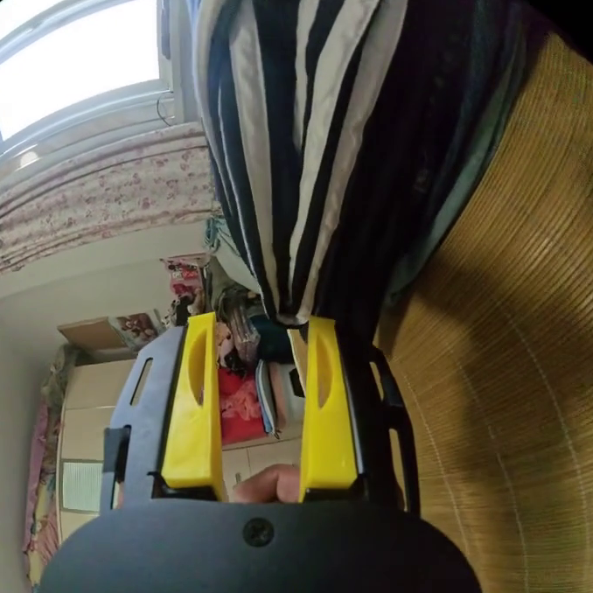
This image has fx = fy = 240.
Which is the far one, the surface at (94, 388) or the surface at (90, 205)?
surface at (94, 388)
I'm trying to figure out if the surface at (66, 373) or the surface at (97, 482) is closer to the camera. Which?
surface at (97, 482)
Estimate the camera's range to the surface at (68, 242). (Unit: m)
0.99
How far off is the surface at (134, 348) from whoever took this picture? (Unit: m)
1.87
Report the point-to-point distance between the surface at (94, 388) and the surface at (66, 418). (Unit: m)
0.39
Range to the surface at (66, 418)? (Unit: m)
1.30
